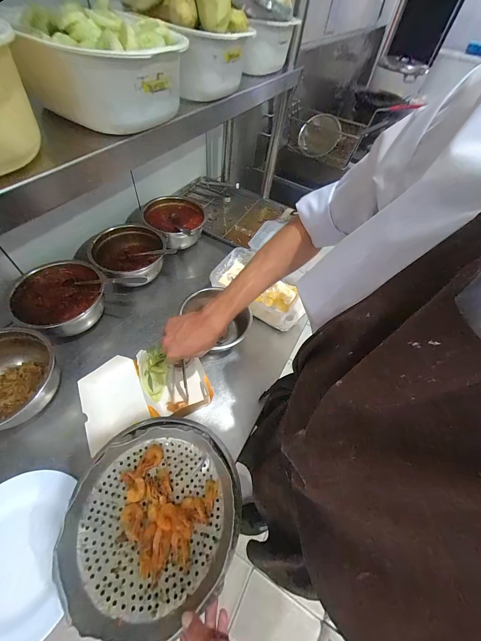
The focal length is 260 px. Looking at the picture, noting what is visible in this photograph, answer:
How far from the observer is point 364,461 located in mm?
202

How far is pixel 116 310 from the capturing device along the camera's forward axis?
2.228 feet

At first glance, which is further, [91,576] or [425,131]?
[91,576]

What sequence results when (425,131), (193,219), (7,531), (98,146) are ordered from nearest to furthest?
(425,131), (98,146), (7,531), (193,219)

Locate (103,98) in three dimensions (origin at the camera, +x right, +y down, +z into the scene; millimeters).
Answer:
(-169, -274, 296)

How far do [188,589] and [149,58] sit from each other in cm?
69.1

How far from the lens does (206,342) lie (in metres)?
0.444

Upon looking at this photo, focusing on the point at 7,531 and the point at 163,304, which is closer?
the point at 7,531

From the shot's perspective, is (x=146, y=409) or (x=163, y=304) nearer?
(x=146, y=409)

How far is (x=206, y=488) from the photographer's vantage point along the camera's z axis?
46.1 centimetres

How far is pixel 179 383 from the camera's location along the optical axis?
59.9cm

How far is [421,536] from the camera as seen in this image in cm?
17.2

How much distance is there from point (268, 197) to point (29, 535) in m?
1.132

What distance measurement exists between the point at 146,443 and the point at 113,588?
0.587 ft

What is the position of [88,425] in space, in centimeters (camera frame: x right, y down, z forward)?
(-29.4, 20.0, 51.0)

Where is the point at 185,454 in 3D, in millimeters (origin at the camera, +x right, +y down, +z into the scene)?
(-101, 243, 488)

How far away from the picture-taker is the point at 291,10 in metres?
0.522

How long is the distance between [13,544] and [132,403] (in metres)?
0.252

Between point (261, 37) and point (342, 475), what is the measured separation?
743 millimetres

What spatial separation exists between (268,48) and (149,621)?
101.3 centimetres

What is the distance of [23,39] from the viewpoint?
24.7 cm

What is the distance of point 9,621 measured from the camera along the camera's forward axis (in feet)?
1.290

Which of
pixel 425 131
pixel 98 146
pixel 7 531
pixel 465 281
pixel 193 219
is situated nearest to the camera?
pixel 465 281
